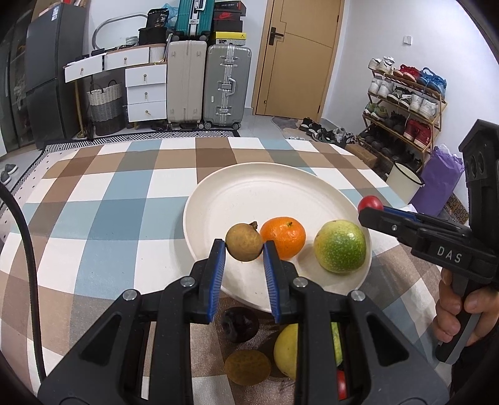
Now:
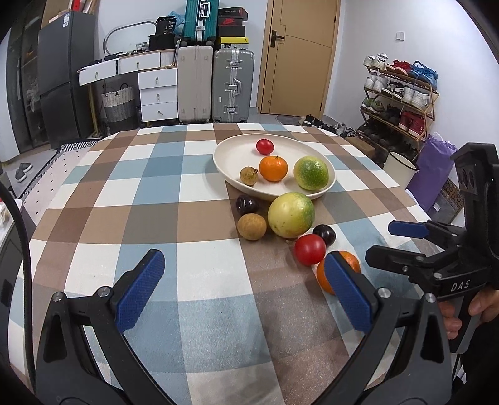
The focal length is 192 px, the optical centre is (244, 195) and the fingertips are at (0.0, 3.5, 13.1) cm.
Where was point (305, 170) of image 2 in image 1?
[334, 248]
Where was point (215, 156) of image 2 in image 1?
[189, 211]
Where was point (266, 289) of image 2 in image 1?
out of view
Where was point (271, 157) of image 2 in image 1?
[280, 222]
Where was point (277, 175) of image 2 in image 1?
[288, 254]
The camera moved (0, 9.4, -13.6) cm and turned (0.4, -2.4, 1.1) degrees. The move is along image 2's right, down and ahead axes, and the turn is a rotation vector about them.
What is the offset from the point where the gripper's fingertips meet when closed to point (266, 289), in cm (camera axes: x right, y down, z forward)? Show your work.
Same point in image 1: out of view, so can't triangulate
Depth ≈ 18.3 cm
Right of the camera ≈ 2.3 cm
Down from the camera ≈ 9.9 cm
Offset = (right, down, depth) - fingertips = (2.3, 9.9, 18.3) - (0.0, 3.5, 13.1) = (2.3, 6.4, 5.2) cm
Between the fingers? no
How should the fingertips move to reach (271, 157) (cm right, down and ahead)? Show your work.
Same point in image 1: (280, 222)
Lens distortion: small
With the camera's turn undone = (280, 222) rotated by (-0.4, 2.4, -1.1) degrees = (289, 223)
Disparity in y = 223 - 157 = 66 px
Pixels from centre = 223 - 195 = 28 px
Depth = (focal length * move down - pixels from centre * move ahead) / disparity = (192 * 9.4 - 28 * (-13.6)) / 66 = (1804.8 - (-380.8)) / 66 = 2185.6 / 66 = 33.1 cm
Right of the camera ≈ 4.8 cm
Down from the camera ≈ -6.7 cm
Offset = (right, down, depth) - fingertips = (4.8, -6.7, 33.1) - (0.0, 3.5, 13.1) = (4.8, -10.2, 20.0) cm
Between the fingers? no
